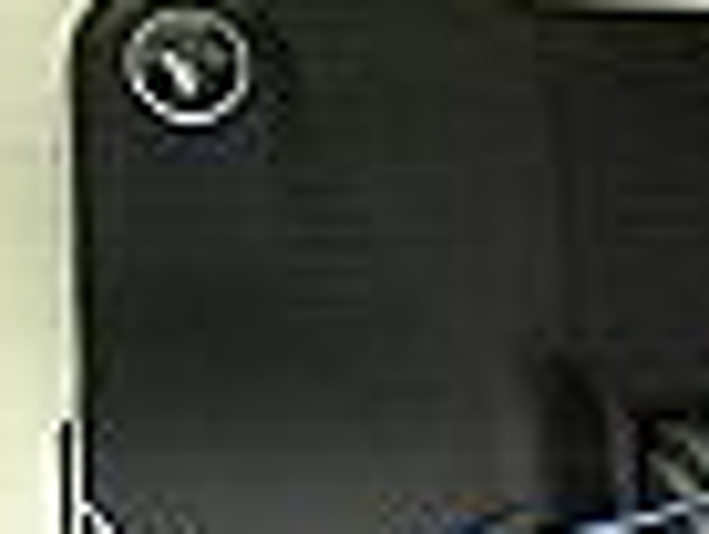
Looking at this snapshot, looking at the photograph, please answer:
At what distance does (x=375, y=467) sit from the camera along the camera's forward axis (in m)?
0.409

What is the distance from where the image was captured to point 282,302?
429 mm

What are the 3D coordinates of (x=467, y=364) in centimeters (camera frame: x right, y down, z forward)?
(5.2, 4.5, 42.3)

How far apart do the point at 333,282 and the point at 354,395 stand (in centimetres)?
5.3

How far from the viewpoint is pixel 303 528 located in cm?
40.1

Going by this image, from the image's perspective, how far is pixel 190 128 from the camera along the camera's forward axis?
443 mm

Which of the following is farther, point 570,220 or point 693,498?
point 570,220

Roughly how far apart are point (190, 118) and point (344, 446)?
163 mm

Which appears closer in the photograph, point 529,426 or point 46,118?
point 529,426

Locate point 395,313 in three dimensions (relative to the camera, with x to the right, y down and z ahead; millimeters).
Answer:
(20, 21, 429)

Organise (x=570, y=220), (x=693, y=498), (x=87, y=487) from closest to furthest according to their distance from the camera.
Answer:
(x=693, y=498), (x=87, y=487), (x=570, y=220)

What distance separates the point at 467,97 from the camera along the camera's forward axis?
46.1 centimetres

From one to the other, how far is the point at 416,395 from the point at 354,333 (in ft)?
0.130

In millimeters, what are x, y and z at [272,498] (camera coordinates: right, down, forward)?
(-34, 100, 405)

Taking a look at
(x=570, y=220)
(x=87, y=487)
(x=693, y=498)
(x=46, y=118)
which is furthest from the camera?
(x=46, y=118)

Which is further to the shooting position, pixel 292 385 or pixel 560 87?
pixel 560 87

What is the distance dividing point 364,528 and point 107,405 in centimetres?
12.1

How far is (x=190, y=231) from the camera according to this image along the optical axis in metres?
0.434

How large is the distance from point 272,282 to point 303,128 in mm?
76

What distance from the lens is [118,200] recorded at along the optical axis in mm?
433

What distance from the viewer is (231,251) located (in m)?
0.433

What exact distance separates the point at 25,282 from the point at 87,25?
1.003 feet

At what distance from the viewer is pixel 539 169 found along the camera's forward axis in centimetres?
45.4
